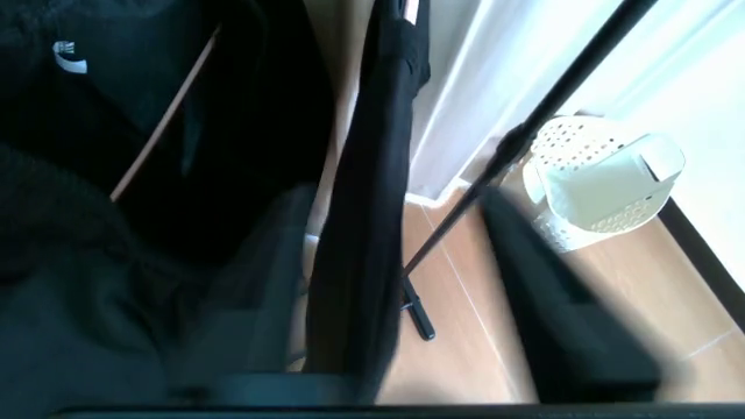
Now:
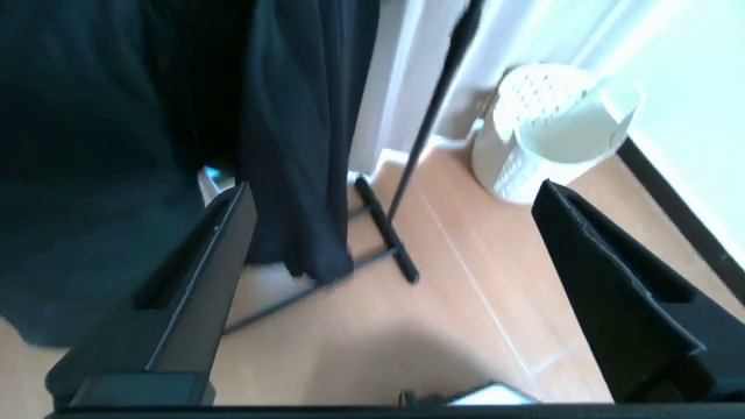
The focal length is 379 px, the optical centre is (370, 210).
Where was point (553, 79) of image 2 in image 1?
[588, 129]
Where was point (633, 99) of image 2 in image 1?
[679, 162]
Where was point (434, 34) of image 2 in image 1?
[469, 99]
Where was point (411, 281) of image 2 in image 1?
[426, 337]
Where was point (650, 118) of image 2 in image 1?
[690, 170]
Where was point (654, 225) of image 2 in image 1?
[687, 284]
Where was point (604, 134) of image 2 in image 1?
[642, 191]
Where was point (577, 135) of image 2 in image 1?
[611, 188]
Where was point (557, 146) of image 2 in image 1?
[587, 196]
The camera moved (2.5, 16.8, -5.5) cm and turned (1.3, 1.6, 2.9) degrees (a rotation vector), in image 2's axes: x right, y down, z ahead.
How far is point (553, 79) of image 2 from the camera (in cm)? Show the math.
Same point in image 1: (588, 129)
Lens distortion: small
Corrected for the turn = (588, 129) rotated by (-1.3, -1.6, -2.9) degrees = (569, 129)
Shift in y = 129 − 79 = 50 px
Pixels from centre = 129 − 210 = -81 px
Depth = (focal length × move down − pixels from centre × move ahead) ÷ shift = (379 × 16.8 − (-81) × (-5.5)) ÷ 50 = (6367.2 − 445.5) ÷ 50 = 5921.7 ÷ 50 = 118.4 cm
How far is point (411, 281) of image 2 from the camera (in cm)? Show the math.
Same point in image 1: (426, 337)
Lens distortion: small
Corrected for the turn = (426, 337) rotated by (-1.3, -1.6, -2.9) degrees = (422, 343)
Shift in y = 343 − 281 = 62 px
Pixels from centre = 343 − 210 = 133 px
Depth = (focal length × move down − pixels from centre × move ahead) ÷ shift = (379 × 16.8 − 133 × (-5.5)) ÷ 62 = (6367.2 − (-731.5)) ÷ 62 = 7098.7 ÷ 62 = 114.5 cm
